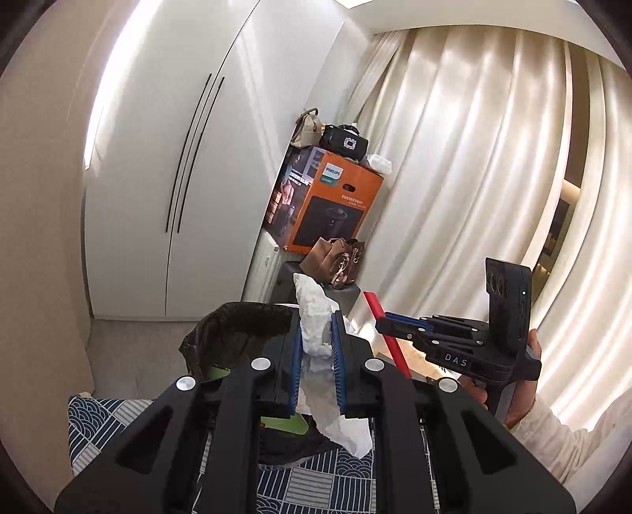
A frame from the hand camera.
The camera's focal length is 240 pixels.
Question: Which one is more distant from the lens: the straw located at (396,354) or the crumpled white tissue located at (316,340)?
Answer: straw

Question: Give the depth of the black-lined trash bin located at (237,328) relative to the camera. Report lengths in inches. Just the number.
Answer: 14.6

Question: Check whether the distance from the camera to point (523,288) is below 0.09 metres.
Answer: no

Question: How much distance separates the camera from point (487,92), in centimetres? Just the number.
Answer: 74.6

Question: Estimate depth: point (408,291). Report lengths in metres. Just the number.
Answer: 1.139

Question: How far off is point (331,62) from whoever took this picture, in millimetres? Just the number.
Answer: 1123

